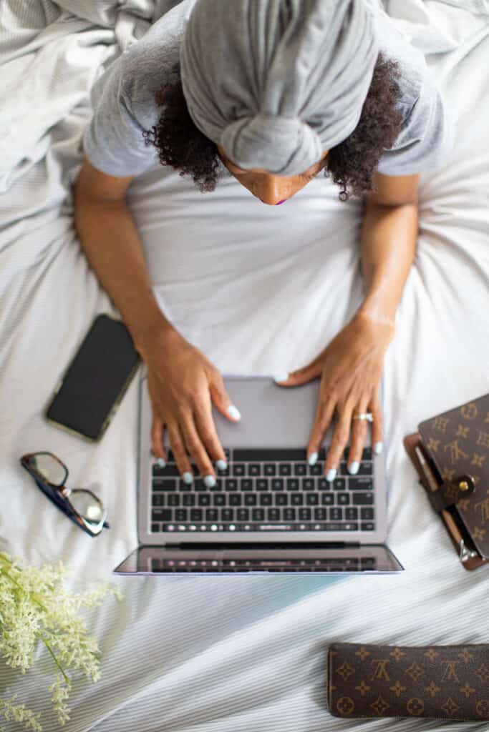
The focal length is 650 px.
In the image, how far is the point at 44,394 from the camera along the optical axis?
1092 millimetres

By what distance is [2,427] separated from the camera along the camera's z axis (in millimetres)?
1075

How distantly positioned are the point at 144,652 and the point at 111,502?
0.24m

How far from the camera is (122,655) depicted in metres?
1.02

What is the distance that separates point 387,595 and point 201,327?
1.78 ft

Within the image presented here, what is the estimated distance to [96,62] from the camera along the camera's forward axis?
1154mm

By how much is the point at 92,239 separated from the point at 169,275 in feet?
0.49

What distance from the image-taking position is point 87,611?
3.40ft

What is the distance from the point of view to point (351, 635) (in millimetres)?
1018

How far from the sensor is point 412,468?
106 cm

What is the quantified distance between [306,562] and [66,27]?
1.02 meters

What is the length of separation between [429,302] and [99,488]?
0.65 m

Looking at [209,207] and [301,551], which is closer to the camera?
[301,551]

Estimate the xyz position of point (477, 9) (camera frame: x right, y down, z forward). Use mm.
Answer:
(416, -639, 1162)

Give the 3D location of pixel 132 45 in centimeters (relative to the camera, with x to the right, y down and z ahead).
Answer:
(-15, -44, 89)

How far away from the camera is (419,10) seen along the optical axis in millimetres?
1154

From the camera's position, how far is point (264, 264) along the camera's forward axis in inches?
46.1

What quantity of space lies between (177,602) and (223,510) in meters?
0.17

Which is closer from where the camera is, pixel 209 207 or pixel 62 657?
pixel 62 657

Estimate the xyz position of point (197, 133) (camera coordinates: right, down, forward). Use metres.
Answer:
(-0.06, -0.28, 0.78)
